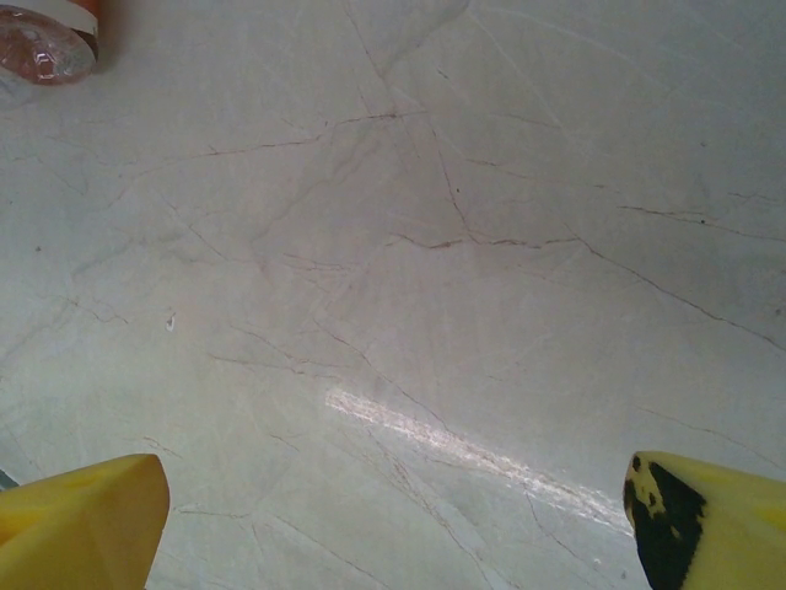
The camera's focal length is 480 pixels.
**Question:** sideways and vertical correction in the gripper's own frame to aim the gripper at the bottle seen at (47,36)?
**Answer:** Left by 17.0 centimeters / up by 8.3 centimeters.

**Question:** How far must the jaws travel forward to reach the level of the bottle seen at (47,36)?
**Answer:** 19.9 centimeters.

